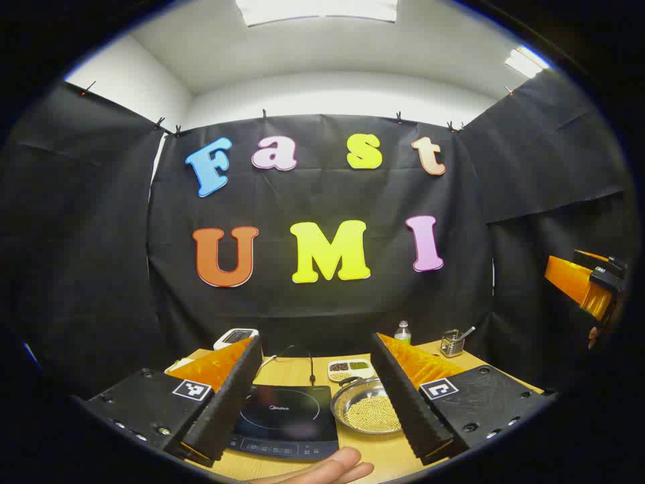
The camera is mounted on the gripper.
The distance of the divided snack dish at (350,368) from pixel (247,323) is about 466 mm.
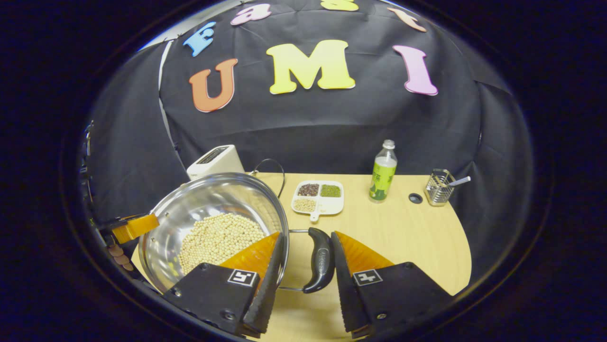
The distance of pixel (337,239) from the wall at (308,124) is about 582 mm.
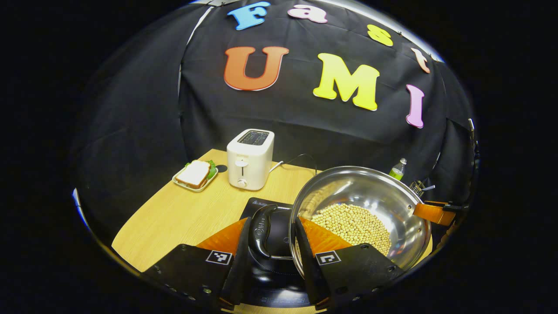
The distance of pixel (190,232) from the pot at (370,196) is about 402 mm.
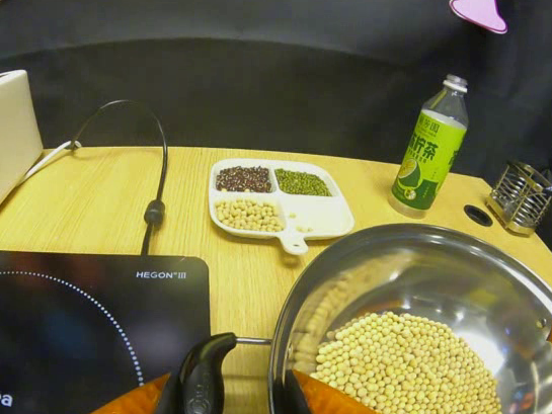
The distance of pixel (308,248) from pixel (478,159) is about 520 mm.
